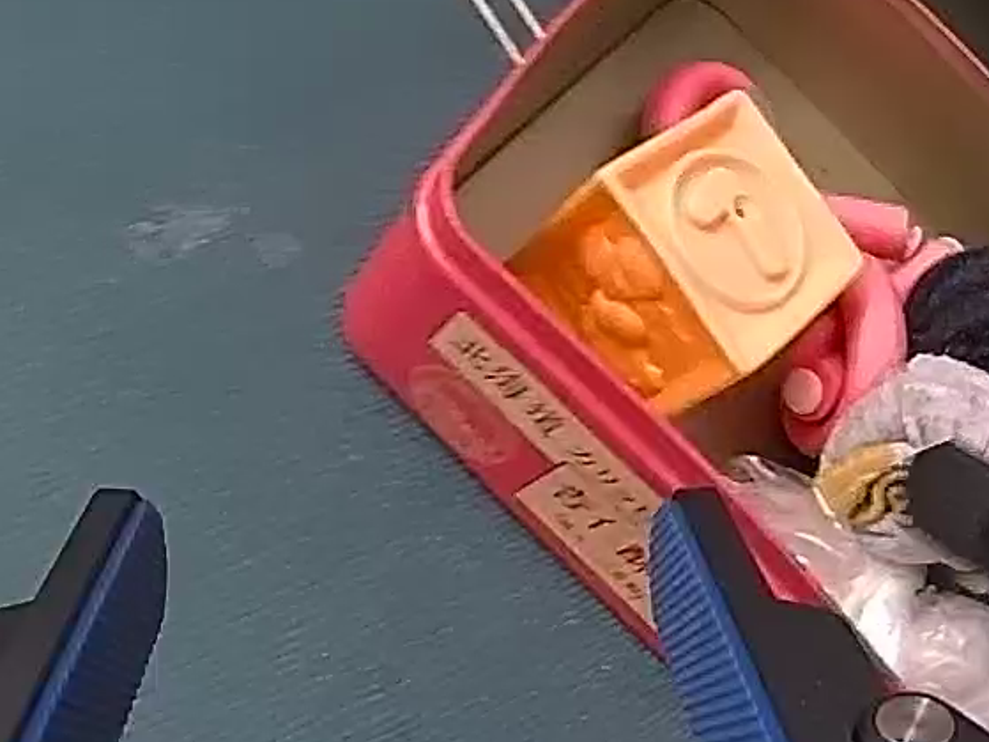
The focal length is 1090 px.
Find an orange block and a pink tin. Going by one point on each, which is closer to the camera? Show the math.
Orange block: pixel (689, 264), depth ~ 22.6 cm
Pink tin: pixel (876, 96), depth ~ 32.3 cm
Comparison: 22.6 < 32.3
Closer: orange block
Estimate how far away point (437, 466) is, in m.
0.253
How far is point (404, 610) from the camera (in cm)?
23.6
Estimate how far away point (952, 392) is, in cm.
20.9
